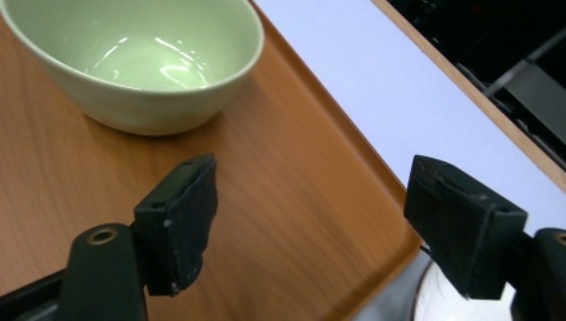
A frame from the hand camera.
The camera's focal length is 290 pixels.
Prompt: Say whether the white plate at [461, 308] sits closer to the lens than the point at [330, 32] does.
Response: Yes

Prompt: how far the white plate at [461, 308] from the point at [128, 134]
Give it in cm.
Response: 24.0

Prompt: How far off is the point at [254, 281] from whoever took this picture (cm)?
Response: 15.8

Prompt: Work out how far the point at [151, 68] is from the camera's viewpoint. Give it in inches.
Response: 8.0

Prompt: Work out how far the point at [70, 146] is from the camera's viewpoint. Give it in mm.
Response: 162

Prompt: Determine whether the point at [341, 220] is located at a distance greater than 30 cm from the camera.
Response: No

